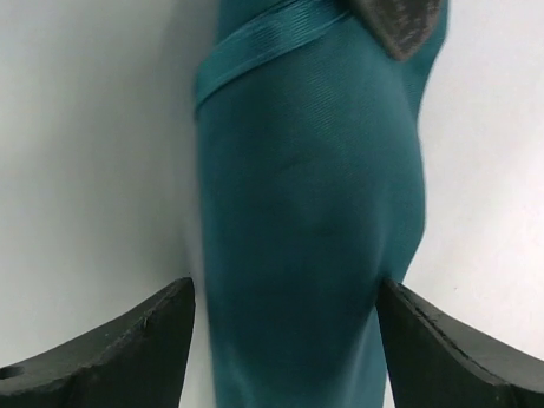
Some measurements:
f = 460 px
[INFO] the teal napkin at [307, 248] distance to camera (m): 0.132
